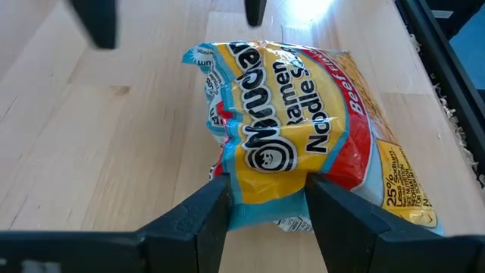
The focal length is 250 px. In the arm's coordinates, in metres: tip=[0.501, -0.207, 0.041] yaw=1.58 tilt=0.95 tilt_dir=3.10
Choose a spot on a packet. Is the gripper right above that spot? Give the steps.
Packet: pixel (326, 130)
Going straight down, the gripper lands at: (267, 182)
Error right in the picture ≈ 0.023 m
Error up in the picture ≈ 0.016 m
Picture right, in the arm's axes = (cos(yaw), sin(yaw)) = (cos(1.58), sin(1.58)) = (-0.009, 1.000)
Picture up, in the arm's axes = (-sin(yaw), cos(yaw)) = (-1.000, -0.009)
Move = error right · picture right + error up · picture up = 0.023 · (-0.009, 1.000) + 0.016 · (-1.000, -0.009) = (-0.016, 0.023) m
New position = tip + move = (0.501, -0.207) + (-0.016, 0.023) = (0.485, -0.184) m
Distance to move = √((-0.016)² + 0.023²) = 0.028 m
Lined up (within 0.02 m)? 0.028 ≥ 0.02, so no
